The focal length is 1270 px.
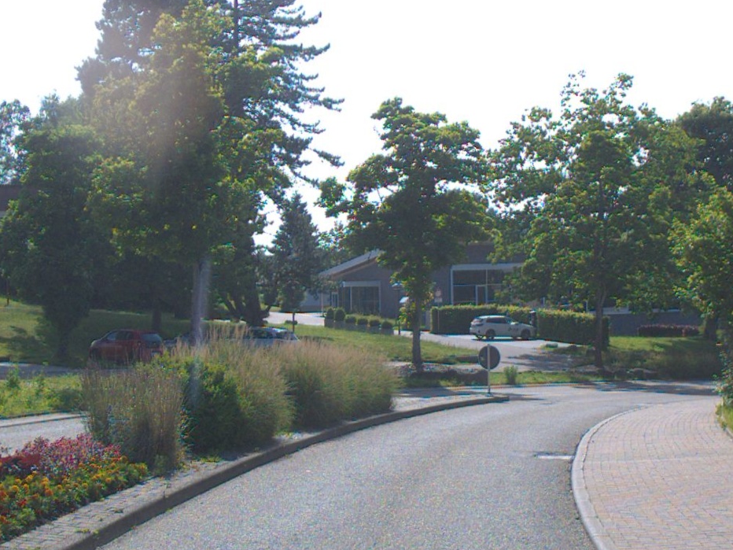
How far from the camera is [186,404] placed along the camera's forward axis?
14411 mm

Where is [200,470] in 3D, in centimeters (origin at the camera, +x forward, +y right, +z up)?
(1283, -168, -190)

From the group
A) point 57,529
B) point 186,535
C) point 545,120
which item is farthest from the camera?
point 545,120

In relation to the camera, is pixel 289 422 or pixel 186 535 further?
pixel 289 422

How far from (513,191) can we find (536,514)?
63.3 metres

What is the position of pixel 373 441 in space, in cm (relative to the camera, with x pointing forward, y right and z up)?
(1855, 11, -232)

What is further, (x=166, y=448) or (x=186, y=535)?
(x=166, y=448)

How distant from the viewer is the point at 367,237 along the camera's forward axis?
43135mm

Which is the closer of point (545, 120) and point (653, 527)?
point (653, 527)

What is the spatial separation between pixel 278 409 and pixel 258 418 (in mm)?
727

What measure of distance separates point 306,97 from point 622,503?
63.0 m

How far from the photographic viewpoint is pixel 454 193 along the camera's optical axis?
144 ft

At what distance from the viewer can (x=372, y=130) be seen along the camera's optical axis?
4538 cm

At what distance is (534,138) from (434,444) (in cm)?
5895

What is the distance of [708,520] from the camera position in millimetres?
10064

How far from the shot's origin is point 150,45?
31428mm

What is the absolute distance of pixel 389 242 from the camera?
43.0 meters

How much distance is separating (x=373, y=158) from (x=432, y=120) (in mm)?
3329

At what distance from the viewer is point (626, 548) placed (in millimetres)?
9092

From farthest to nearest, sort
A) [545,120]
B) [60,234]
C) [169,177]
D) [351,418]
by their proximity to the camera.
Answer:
[545,120] > [60,234] > [169,177] > [351,418]

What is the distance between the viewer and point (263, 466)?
47.7ft

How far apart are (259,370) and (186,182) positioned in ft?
43.3

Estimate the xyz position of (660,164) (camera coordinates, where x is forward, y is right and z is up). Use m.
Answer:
(71.22, 16.33, 5.86)
